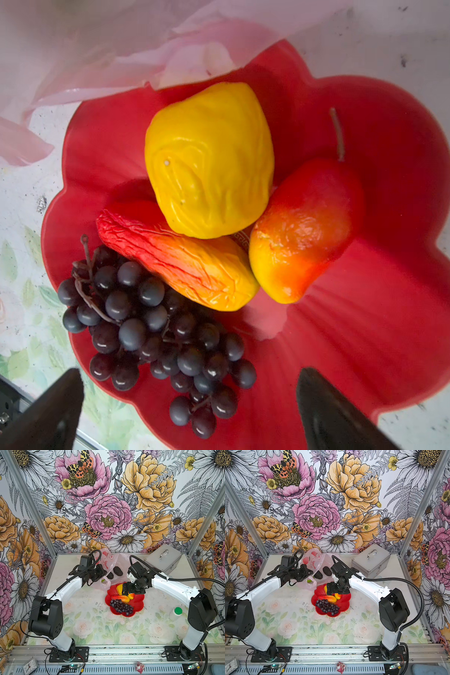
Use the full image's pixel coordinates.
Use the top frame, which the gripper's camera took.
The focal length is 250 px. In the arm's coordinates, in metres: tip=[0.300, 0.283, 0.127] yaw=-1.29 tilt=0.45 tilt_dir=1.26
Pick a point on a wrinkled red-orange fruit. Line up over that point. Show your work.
Wrinkled red-orange fruit: pixel (176, 268)
Spot straight below the gripper: (230, 297)
Offset right in the picture ≈ -0.034 m
Offset up in the picture ≈ 0.016 m
Picture right, in the arm's axes = (cos(yaw), sin(yaw)) = (cos(-1.29), sin(-1.29)) = (0.277, -0.961)
Picture up, in the arm's axes = (-sin(yaw), cos(yaw)) = (0.961, 0.277)
Move = offset right × picture right + offset up × picture up = -0.034 × (0.277, -0.961) + 0.016 × (0.961, 0.277) = (0.006, 0.037) m
Target = tip + move = (0.300, 0.283) + (0.006, 0.037) = (0.306, 0.320) m
Distance to move = √(0.006² + 0.037²) = 0.037 m
Lined up already (within 0.02 m)? 0.037 ≥ 0.02, so no
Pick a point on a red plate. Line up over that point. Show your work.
Red plate: pixel (383, 311)
Spot straight below the gripper: (230, 297)
Offset right in the picture ≈ 0.084 m
Offset up in the picture ≈ 0.002 m
Picture right, in the arm's axes = (cos(yaw), sin(yaw)) = (cos(-1.29), sin(-1.29)) = (0.277, -0.961)
Picture up, in the arm's axes = (-sin(yaw), cos(yaw)) = (0.961, 0.277)
Move = offset right × picture right + offset up × picture up = 0.084 × (0.277, -0.961) + 0.002 × (0.961, 0.277) = (0.025, -0.080) m
Target = tip + move = (0.300, 0.283) + (0.025, -0.080) = (0.325, 0.203) m
Distance to move = √(0.025² + (-0.080)²) = 0.084 m
Lined up already (within 0.02 m)? 0.084 ≥ 0.02, so no
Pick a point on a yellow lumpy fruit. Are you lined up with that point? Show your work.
Yellow lumpy fruit: pixel (208, 159)
Spot straight below the gripper: (230, 297)
Offset right in the picture ≈ -0.005 m
Offset up in the picture ≈ 0.077 m
Picture right, in the arm's axes = (cos(yaw), sin(yaw)) = (cos(-1.29), sin(-1.29)) = (0.277, -0.961)
Picture up, in the arm's axes = (-sin(yaw), cos(yaw)) = (0.961, 0.277)
Move = offset right × picture right + offset up × picture up = -0.005 × (0.277, -0.961) + 0.077 × (0.961, 0.277) = (0.073, 0.026) m
Target = tip + move = (0.300, 0.283) + (0.073, 0.026) = (0.373, 0.309) m
Distance to move = √(0.073² + 0.026²) = 0.077 m
Lined up (within 0.02 m)? 0.077 ≥ 0.02, so no
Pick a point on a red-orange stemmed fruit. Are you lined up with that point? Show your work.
Red-orange stemmed fruit: pixel (304, 230)
Spot straight below the gripper: (230, 297)
Offset right in the picture ≈ 0.038 m
Offset up in the picture ≈ 0.046 m
Picture right, in the arm's axes = (cos(yaw), sin(yaw)) = (cos(-1.29), sin(-1.29)) = (0.277, -0.961)
Picture up, in the arm's axes = (-sin(yaw), cos(yaw)) = (0.961, 0.277)
Move = offset right × picture right + offset up × picture up = 0.038 × (0.277, -0.961) + 0.046 × (0.961, 0.277) = (0.055, -0.024) m
Target = tip + move = (0.300, 0.283) + (0.055, -0.024) = (0.355, 0.259) m
Distance to move = √(0.055² + (-0.024)²) = 0.060 m
Lined up (within 0.02 m)? 0.060 ≥ 0.02, so no
